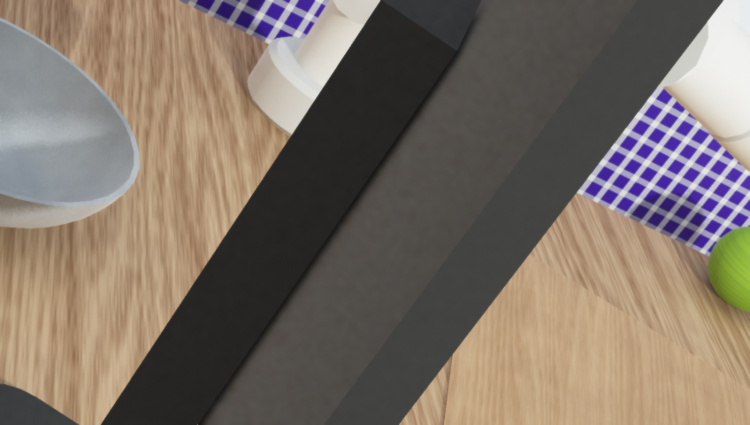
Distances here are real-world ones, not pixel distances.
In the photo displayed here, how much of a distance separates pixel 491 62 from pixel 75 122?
1.771ft

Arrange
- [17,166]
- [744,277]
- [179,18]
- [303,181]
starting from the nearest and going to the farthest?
[303,181]
[17,166]
[179,18]
[744,277]

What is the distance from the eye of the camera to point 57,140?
847mm

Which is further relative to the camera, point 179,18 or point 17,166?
point 179,18

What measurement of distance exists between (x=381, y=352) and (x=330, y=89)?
0.842 ft

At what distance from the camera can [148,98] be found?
0.976m

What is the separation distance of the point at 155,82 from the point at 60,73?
0.469 ft

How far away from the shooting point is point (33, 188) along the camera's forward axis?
0.823 m

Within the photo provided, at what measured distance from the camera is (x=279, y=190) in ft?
1.585

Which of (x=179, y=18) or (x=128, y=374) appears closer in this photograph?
(x=128, y=374)

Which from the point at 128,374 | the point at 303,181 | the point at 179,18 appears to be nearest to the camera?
the point at 303,181

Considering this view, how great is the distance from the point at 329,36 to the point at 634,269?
0.301 m

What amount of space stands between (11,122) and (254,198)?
395 millimetres

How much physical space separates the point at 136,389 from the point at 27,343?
22.7 cm

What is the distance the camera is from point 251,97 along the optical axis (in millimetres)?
1053

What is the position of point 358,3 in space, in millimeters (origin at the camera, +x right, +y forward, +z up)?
(-10, 1004, 125)

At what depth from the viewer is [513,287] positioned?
1.046 m

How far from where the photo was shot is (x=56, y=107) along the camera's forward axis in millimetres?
855

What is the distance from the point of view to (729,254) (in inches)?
47.51

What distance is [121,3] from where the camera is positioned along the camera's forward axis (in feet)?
3.471

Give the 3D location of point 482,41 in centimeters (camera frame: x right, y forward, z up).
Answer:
(2.6, 40.9, 4.2)

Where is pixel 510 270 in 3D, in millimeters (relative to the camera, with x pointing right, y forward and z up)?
(17, 210, -7)
